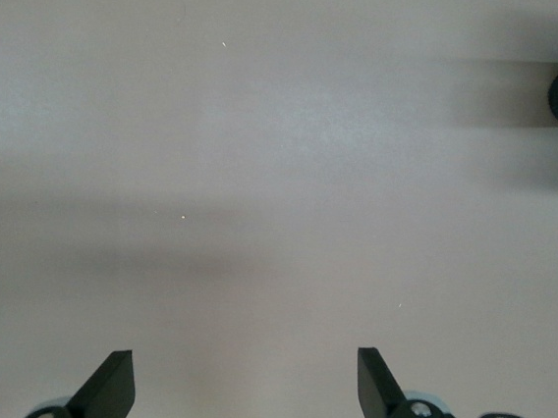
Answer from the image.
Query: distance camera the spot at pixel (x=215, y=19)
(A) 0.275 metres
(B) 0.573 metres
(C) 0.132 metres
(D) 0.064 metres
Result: B
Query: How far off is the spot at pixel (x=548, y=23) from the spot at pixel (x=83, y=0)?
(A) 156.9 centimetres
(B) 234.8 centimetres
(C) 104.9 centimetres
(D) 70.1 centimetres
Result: D
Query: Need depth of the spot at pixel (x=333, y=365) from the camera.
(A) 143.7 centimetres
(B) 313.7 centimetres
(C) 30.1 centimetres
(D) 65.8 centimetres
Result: D
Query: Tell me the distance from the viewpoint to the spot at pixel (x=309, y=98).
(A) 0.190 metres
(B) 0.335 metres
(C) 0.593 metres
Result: C
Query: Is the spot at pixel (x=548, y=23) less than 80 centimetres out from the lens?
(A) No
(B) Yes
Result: B
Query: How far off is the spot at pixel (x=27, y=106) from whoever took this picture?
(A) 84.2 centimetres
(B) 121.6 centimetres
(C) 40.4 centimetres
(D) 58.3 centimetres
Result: D
